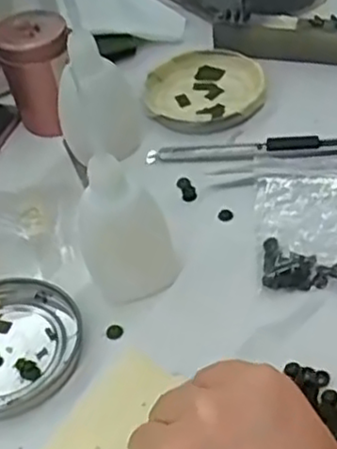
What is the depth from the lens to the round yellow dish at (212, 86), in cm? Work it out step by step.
Opposite edges: (143, 91), (266, 91)
Actual size across the line of sight ~ 8.3 cm
Size in the image = 266 - 143 = 123 px
Focal length ~ 700 px
Depth = focal length * actual size / size in the image = 700 * 8.3 / 123 = 47.2 cm
